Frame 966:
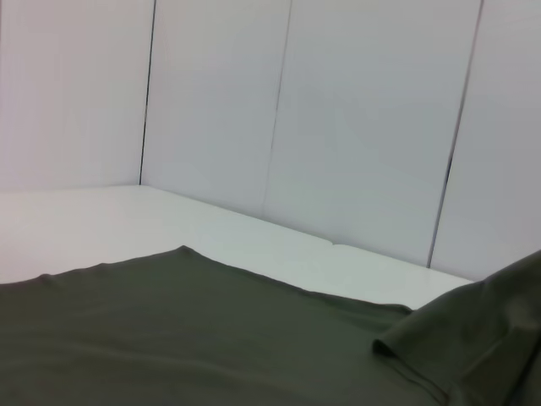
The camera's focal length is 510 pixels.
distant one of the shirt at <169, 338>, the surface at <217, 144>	surface at <217, 144>
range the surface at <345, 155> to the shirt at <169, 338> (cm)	61
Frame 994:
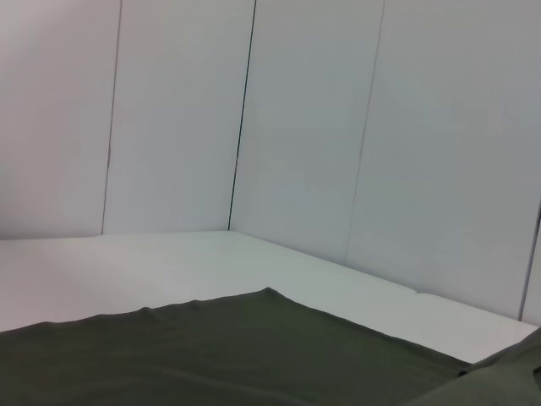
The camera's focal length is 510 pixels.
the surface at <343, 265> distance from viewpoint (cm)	117
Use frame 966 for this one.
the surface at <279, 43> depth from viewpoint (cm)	108
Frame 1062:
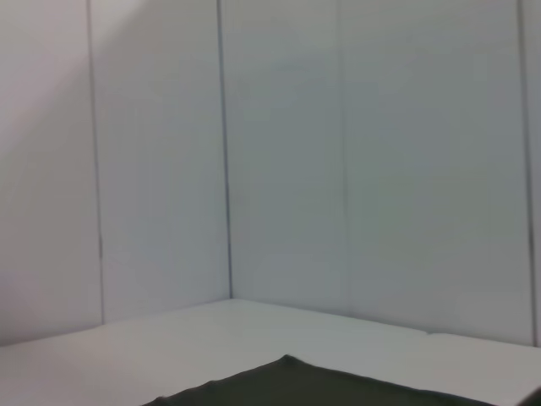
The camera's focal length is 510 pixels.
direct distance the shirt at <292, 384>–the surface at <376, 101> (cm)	63
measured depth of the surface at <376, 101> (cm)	109
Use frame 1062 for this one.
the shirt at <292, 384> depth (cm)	72
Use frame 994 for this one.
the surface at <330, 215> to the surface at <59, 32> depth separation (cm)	22
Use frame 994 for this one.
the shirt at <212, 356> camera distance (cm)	59
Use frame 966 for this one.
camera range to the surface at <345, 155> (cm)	102
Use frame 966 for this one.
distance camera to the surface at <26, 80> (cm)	101
